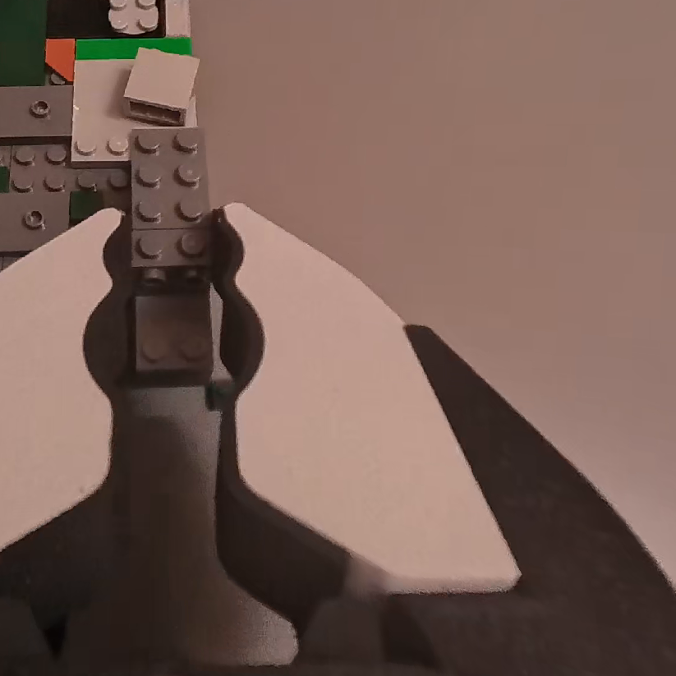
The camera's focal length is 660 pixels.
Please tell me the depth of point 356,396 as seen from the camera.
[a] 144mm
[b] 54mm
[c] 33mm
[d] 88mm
d
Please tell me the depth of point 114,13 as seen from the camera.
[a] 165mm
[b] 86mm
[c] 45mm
a
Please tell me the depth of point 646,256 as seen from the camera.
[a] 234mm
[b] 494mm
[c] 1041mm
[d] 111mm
a
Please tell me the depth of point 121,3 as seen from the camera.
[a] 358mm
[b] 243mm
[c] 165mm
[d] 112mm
c
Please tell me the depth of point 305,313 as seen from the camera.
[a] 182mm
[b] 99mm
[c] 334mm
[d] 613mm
b
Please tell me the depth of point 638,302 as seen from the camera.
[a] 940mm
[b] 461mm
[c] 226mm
c
